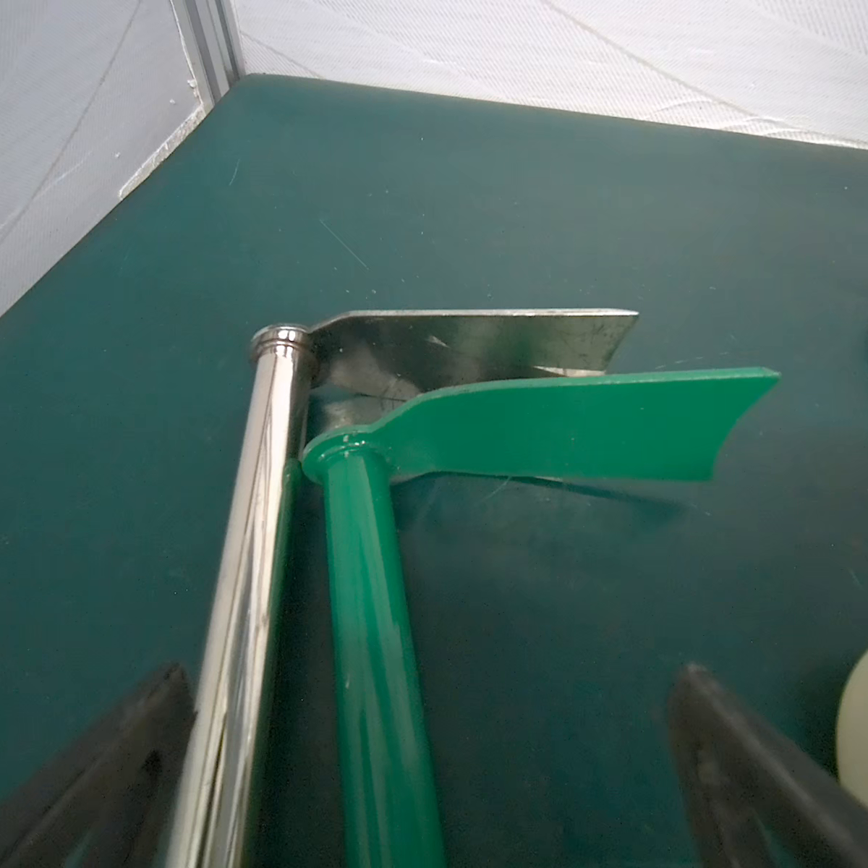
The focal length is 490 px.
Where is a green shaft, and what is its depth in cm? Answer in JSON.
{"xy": [385, 751], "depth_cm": 11.8}
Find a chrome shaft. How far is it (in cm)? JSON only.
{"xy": [215, 815], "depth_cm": 10.8}
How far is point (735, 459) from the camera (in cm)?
18.8
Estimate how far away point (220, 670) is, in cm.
12.4
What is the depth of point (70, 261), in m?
0.261
